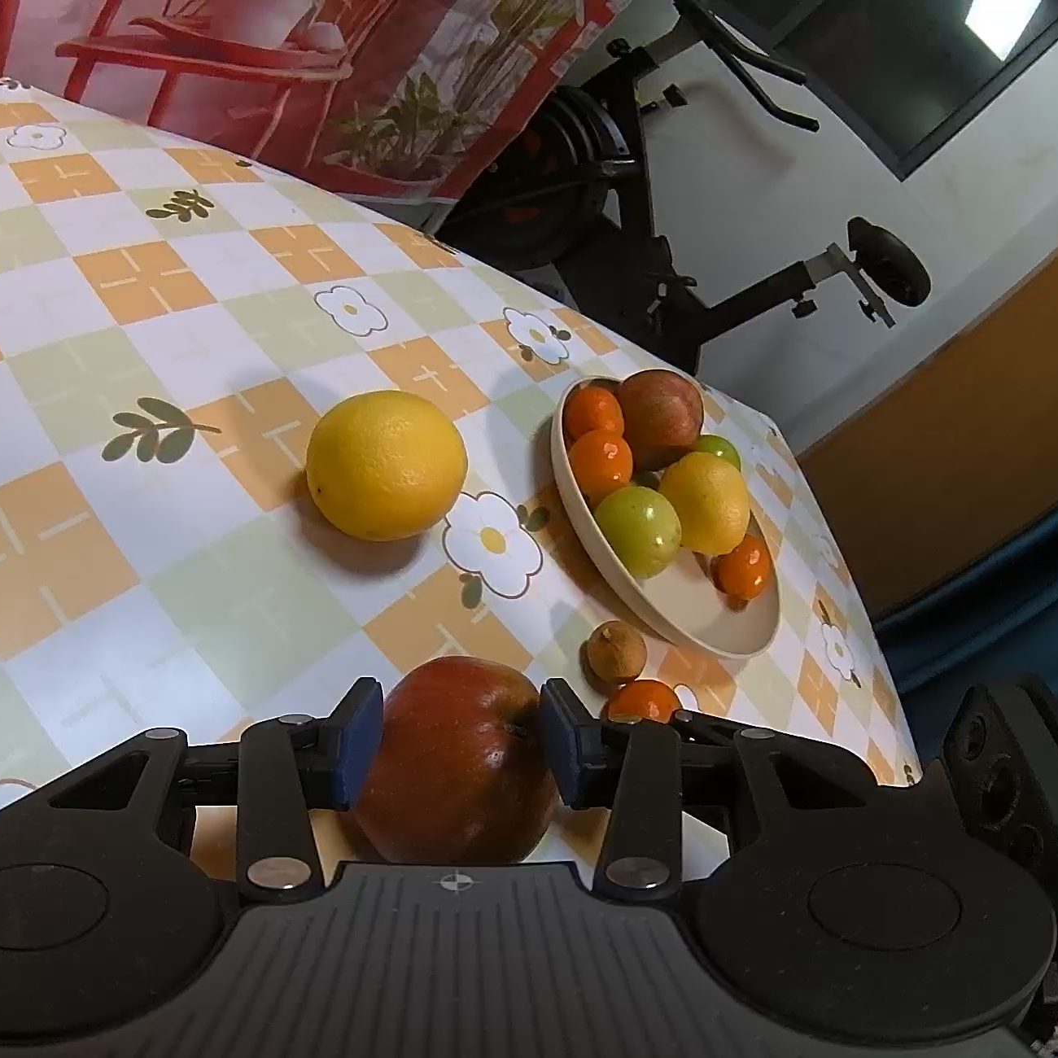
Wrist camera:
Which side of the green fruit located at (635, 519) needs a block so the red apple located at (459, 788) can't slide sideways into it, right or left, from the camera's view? Left.
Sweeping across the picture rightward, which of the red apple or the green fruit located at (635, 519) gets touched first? The red apple.
